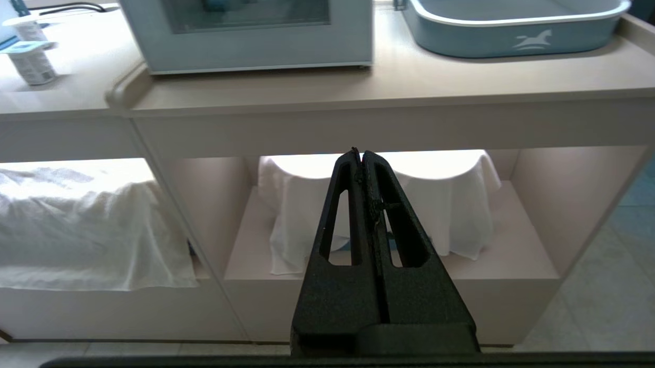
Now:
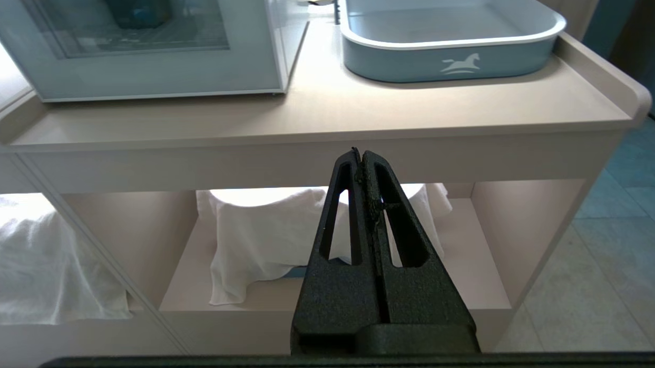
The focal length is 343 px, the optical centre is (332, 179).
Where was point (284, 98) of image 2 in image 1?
[370, 70]
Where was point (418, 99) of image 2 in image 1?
[494, 71]
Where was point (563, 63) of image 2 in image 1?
[625, 41]
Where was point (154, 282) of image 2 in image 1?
[220, 252]
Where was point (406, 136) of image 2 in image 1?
[490, 101]
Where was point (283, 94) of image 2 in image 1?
[369, 67]
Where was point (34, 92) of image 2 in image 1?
[145, 65]
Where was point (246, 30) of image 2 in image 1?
[347, 6]
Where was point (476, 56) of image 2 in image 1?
[548, 32]
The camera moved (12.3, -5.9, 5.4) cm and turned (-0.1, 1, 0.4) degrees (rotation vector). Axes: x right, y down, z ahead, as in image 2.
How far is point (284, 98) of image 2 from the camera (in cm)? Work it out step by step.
In image 1: (370, 70)
Lens distortion: small
With the camera's turn undone = (370, 70) rotated by (0.1, -1, -0.4) degrees = (363, 69)
Parallax in x = 363 - 284 = 79 px
Pixels from centre = 363 - 332 = 31 px
Depth = (focal length * move right - pixels from centre * move ahead) / parallax = (343 * 12.3 - 31 * 5.4) / 79 = (4218.9 - 167.4) / 79 = 4051.5 / 79 = 51.3 cm
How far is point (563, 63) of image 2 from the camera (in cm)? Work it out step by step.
In image 1: (625, 41)
Lens distortion: small
With the camera's turn undone = (625, 41) rotated by (0.1, -1, -0.4) degrees = (614, 40)
Parallax in x = 614 - 563 = 51 px
Pixels from centre = 614 - 332 = 282 px
Depth = (focal length * move right - pixels from centre * move ahead) / parallax = (343 * 12.3 - 282 * 5.4) / 51 = (4218.9 - 1522.8) / 51 = 2696.1 / 51 = 52.9 cm
